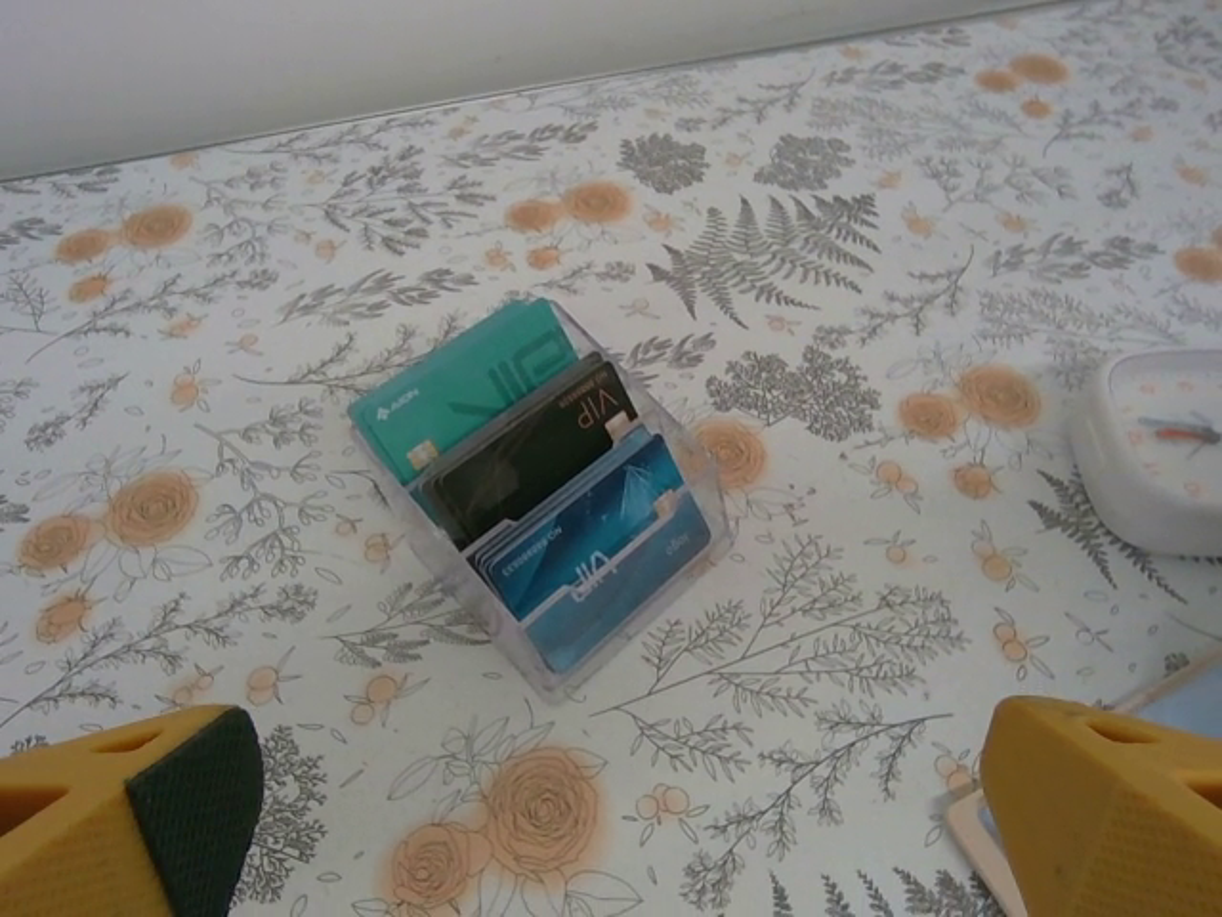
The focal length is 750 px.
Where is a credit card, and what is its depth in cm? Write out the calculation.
Pixel: (417, 415)
Endpoints: (373, 448), (555, 315)
Apparent span = sqrt((555 - 373)^2 + (448 - 315)^2) = 225 px
True span: about 9.3 cm
Depth = focal length * true span / apparent span = 750 * 9.3 / 225 = 31.0 cm
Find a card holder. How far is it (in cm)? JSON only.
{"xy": [583, 625], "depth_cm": 28.9}
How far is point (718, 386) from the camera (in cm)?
37.9
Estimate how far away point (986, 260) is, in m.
0.432
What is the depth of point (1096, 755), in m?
0.073
